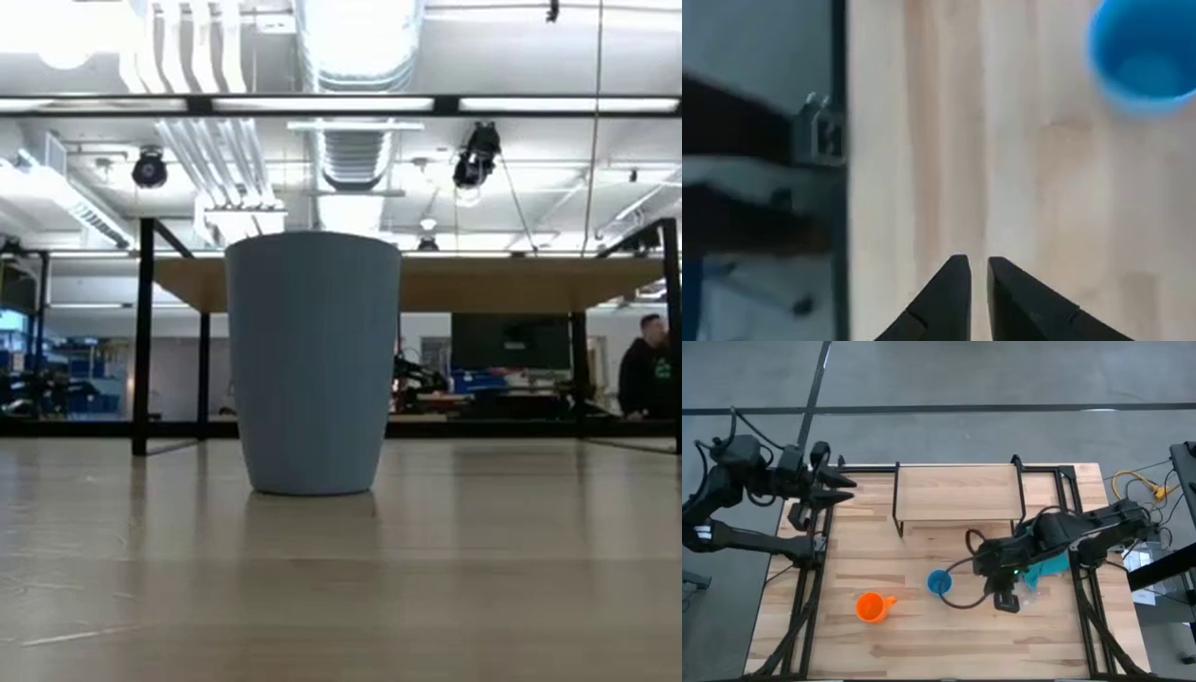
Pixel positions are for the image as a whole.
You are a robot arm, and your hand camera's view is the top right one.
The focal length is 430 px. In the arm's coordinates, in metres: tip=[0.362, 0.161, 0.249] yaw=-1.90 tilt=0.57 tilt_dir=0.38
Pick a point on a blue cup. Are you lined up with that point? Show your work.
Blue cup: pixel (1162, 36)
Going straight down, the gripper lands at: (1082, 244)
Gap right in the image ~ 0.061 m
Gap up in the image ~ 0.152 m
Image right, in the arm's axes = (cos(yaw), sin(yaw)) = (cos(-1.90), sin(-1.90)) = (-0.323, -0.946)
Image up, in the arm's axes = (-sin(yaw), cos(yaw)) = (0.946, -0.323)
Move = gap right * image right + gap up * image up = 0.061 * (-0.323, -0.946) + 0.152 * (0.946, -0.323) = (0.124, -0.107) m
Goal = tip + move = (0.362, 0.161) + (0.124, -0.107) = (0.486, 0.054) m
Distance to move = sqrt(0.124**2 + (-0.107)**2) = 0.164 m
Lined up (within 0.02 m)? 0.164 >= 0.02, so no
